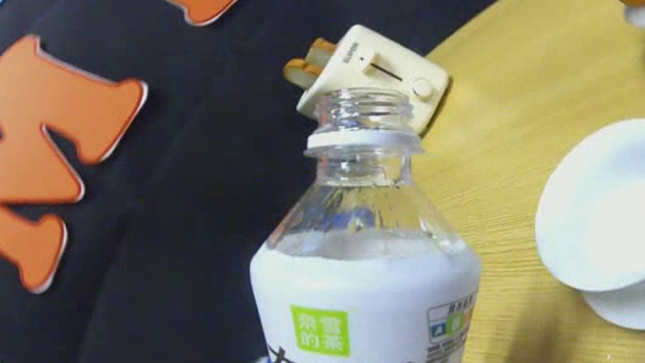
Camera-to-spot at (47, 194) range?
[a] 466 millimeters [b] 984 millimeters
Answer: [a]
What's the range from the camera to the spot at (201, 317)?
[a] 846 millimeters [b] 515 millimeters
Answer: [b]
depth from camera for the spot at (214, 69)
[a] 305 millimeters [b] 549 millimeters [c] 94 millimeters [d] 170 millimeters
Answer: [b]
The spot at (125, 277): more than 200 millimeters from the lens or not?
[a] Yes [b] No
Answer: [a]
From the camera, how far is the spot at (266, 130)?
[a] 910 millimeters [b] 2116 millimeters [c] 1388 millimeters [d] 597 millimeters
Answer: [d]
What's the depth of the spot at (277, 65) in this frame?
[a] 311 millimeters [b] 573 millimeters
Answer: [b]
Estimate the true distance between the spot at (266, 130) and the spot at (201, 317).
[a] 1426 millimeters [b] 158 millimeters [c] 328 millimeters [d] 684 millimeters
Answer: [c]
